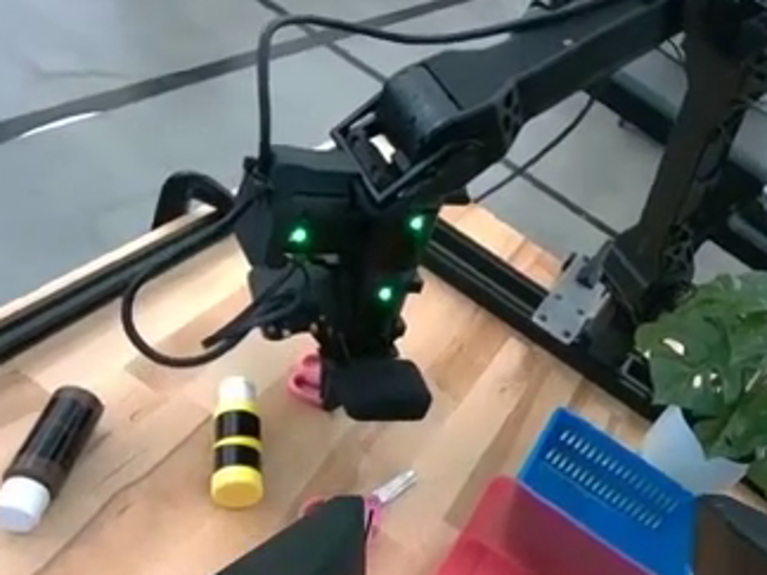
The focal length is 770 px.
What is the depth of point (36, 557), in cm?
45.7
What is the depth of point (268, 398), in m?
0.62
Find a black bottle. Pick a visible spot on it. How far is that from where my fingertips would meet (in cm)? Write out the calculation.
Where the fingertips would meet: at (534, 525), depth: about 11.0 cm
Black bottle: at (46, 457), depth: about 46.7 cm
Forward = object depth - fingertip depth = 46.7 - 11.0 = 35.7 cm
Right of the fingertips: about -26.6 cm
Down from the fingertips: about 2.2 cm
Straight-line distance = sqrt(forward^2 + right^2 + down^2) = sqrt(35.7^2 + (-26.6)^2 + 2.2^2) = 44.6 cm
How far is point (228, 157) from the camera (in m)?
2.36
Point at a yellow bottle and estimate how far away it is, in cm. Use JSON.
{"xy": [237, 441], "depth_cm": 53.6}
